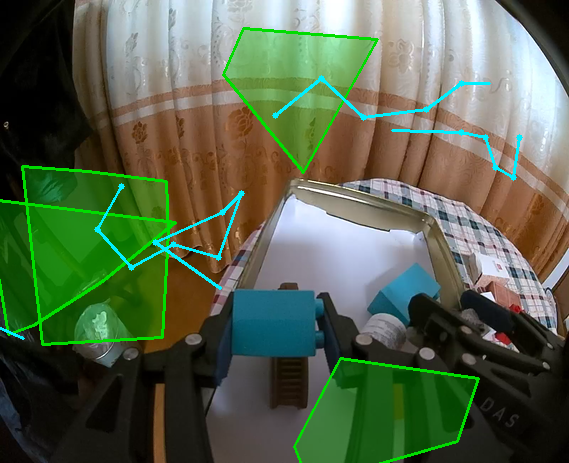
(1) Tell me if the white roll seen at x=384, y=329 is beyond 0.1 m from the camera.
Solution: Yes
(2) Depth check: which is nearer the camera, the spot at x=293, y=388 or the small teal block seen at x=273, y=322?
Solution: The small teal block seen at x=273, y=322
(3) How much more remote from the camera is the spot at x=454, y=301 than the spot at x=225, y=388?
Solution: Around 0.032 m
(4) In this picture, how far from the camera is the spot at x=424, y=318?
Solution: Around 0.101 m
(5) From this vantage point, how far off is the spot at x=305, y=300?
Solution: Around 0.095 m
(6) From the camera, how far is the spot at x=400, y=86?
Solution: Around 0.299 m
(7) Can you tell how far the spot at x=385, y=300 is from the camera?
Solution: Around 0.155 m
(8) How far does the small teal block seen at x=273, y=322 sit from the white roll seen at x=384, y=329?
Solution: Around 0.086 m
